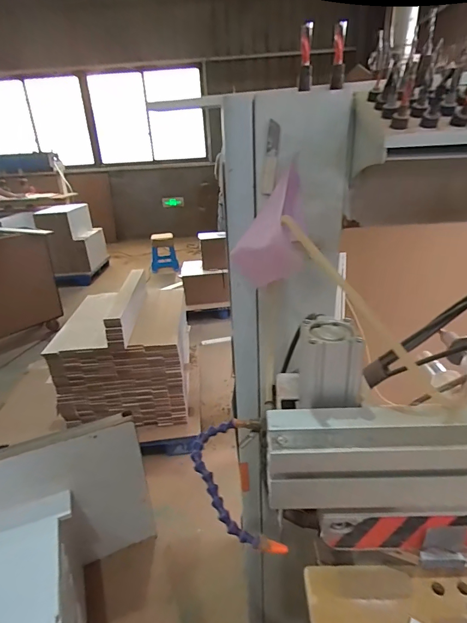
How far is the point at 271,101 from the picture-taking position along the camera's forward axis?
519mm

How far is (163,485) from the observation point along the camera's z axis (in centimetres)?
189.2

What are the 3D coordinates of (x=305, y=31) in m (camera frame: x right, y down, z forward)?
(0.106, -0.411, 0.541)

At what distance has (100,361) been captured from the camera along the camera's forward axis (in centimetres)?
175.8

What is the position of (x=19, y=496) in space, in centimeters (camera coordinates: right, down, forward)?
(-43.4, 37.5, 74.9)

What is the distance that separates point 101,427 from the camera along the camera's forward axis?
0.771 m

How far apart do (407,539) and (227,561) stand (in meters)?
1.276

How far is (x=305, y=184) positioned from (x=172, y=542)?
1451 mm

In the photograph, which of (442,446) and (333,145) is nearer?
(442,446)

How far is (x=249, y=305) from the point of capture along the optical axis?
662mm

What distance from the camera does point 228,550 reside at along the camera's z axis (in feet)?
4.856

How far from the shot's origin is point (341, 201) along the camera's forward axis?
58.5 centimetres

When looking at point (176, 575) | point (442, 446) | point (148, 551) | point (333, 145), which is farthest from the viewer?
point (176, 575)

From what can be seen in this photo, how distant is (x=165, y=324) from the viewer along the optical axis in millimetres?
1918

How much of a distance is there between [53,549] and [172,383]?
1.198 meters

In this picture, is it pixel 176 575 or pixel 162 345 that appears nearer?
pixel 176 575

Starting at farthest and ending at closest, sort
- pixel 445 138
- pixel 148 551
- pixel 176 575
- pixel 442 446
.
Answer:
pixel 176 575
pixel 148 551
pixel 445 138
pixel 442 446

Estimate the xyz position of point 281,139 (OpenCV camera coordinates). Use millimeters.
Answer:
(71, -251, 538)

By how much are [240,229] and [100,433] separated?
509 millimetres

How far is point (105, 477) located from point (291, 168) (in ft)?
2.411

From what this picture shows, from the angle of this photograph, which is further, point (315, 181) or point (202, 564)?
point (202, 564)

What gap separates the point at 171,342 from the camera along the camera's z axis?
1.776 metres

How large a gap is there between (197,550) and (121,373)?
837 mm
